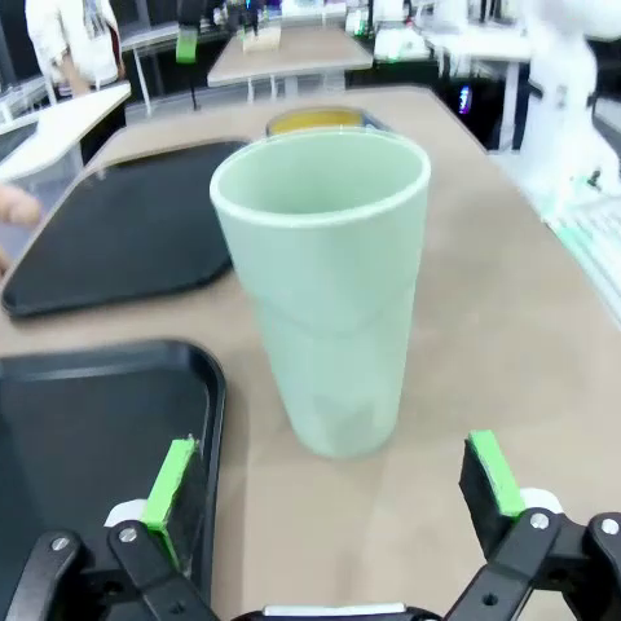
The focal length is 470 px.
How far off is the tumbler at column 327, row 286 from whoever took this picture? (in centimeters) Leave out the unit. 16.6
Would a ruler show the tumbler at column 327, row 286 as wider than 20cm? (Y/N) N
